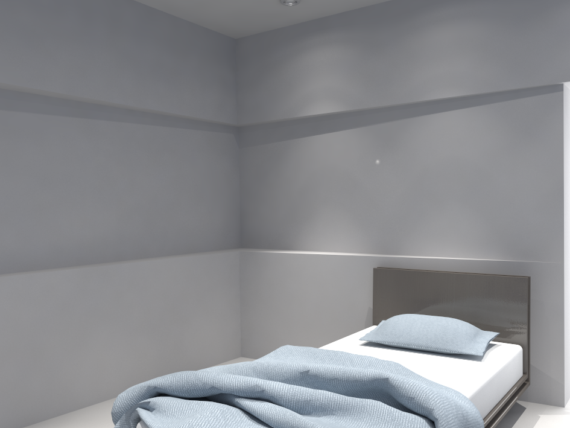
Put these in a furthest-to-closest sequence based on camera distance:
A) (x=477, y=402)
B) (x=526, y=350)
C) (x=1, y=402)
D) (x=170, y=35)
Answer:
1. (x=170, y=35)
2. (x=526, y=350)
3. (x=1, y=402)
4. (x=477, y=402)

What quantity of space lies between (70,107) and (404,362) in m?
2.63

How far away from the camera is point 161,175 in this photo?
4.13 metres

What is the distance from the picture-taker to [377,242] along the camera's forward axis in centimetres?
406

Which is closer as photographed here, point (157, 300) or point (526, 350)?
point (526, 350)

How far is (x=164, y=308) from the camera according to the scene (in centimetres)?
392

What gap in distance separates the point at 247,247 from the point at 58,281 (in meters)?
1.88

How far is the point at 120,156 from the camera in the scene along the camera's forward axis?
3833 mm

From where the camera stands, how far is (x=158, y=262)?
3.88 meters

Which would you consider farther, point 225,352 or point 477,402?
point 225,352

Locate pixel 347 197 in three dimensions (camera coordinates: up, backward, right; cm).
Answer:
(13, -421, 49)

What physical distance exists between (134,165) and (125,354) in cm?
135

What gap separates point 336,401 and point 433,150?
226cm

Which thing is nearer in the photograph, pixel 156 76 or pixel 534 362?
pixel 534 362

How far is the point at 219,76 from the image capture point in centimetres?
454

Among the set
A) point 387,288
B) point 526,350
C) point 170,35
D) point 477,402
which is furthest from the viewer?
point 170,35

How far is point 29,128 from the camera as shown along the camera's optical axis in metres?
3.29

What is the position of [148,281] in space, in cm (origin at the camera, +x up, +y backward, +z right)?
(-48, -381, -98)

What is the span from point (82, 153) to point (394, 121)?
222 cm

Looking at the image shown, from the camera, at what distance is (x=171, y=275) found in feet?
13.0

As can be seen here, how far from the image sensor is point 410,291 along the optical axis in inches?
145

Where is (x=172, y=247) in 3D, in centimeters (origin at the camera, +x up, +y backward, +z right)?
(-27, -422, -89)

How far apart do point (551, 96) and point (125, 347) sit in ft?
10.6
